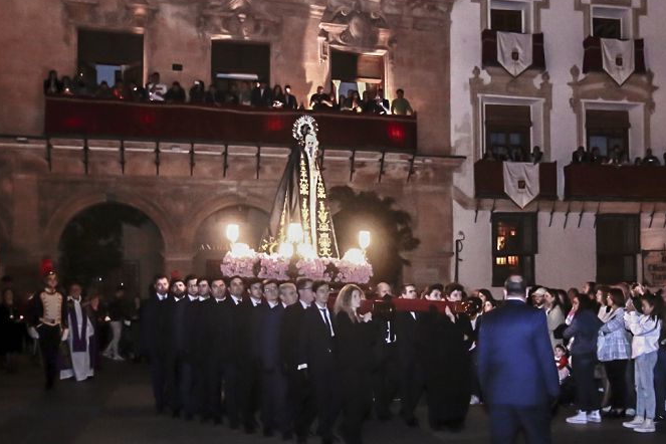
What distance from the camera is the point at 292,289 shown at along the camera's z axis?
11.9 meters

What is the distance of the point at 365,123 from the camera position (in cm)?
2574

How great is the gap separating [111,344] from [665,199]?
16.2 m

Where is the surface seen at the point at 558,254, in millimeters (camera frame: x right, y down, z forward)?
(6698, 979, 28019)

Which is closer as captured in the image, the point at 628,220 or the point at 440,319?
the point at 440,319

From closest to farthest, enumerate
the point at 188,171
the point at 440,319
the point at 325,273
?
the point at 440,319 → the point at 325,273 → the point at 188,171

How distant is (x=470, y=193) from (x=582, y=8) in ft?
22.4

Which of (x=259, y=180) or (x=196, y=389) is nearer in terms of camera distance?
(x=196, y=389)

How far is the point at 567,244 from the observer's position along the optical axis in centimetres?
2811

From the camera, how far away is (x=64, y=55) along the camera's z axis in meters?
24.7

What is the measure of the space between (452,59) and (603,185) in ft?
18.9

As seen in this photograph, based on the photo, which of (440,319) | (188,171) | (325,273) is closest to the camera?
(440,319)

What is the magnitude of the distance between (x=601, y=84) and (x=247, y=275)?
16703mm

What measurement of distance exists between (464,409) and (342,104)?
1441 cm

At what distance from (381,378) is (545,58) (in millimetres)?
17217

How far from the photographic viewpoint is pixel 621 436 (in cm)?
1177

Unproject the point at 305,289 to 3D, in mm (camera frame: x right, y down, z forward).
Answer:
(-323, 815, 11551)

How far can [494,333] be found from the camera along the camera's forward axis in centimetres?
845

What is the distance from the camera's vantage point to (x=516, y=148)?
28.1 meters

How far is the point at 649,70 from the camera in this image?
28743 millimetres

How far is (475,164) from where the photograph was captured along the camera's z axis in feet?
89.2

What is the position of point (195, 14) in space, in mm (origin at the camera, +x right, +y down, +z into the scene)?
(-3684, -5565, 25602)

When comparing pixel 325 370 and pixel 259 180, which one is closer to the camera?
pixel 325 370
